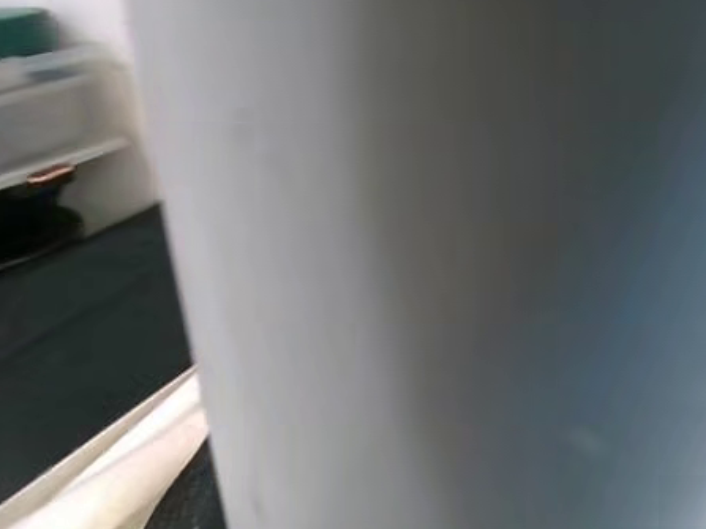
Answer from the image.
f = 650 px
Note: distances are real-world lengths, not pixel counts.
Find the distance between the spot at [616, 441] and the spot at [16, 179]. roughly 85.1 centimeters
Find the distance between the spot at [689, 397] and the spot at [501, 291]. roughly 2.1 centimeters
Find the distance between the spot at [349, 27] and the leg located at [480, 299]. roughly 2.1 centimeters
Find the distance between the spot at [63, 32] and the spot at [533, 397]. roughly 95.6 centimeters
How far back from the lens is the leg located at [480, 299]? roughly 4.7 centimeters
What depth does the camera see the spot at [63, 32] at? roughly 86.0 centimeters
